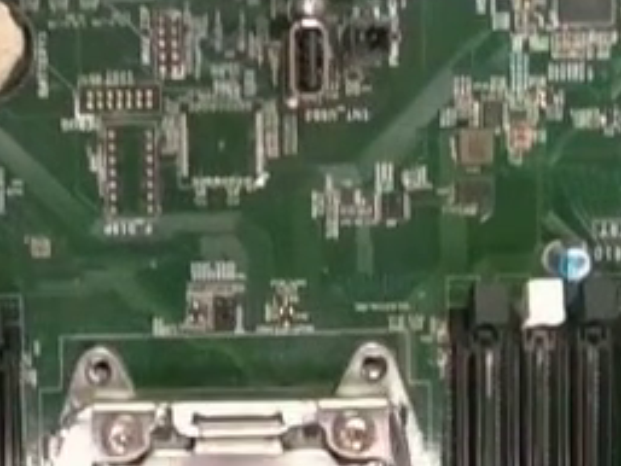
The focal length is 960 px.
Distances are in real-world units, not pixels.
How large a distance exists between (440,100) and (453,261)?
33 mm

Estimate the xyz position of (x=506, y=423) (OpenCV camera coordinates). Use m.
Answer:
(0.039, 0.039, 0.204)

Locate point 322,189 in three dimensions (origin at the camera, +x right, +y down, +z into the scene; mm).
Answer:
(2, -9, 200)

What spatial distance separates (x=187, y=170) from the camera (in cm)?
19.6

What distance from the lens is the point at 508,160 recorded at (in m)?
0.204

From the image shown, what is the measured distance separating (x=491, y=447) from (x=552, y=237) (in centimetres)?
4.5

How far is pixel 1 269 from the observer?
7.58 inches

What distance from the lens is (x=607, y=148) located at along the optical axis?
0.206 meters

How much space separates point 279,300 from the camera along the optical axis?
0.656 feet

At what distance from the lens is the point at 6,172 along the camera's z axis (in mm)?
192

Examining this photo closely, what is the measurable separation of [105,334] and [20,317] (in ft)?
0.059

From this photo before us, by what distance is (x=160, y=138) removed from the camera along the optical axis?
0.640 feet

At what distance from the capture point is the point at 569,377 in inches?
8.00

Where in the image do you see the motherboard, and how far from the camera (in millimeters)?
(211, 158), 197 millimeters
